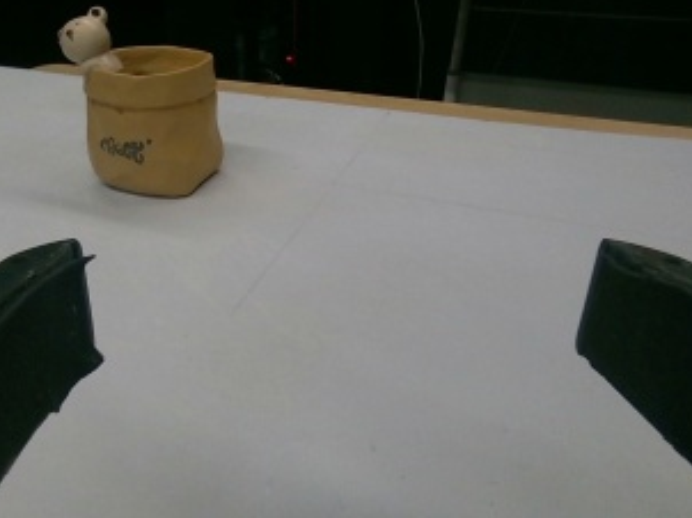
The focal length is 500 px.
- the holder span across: 7.7 centimeters
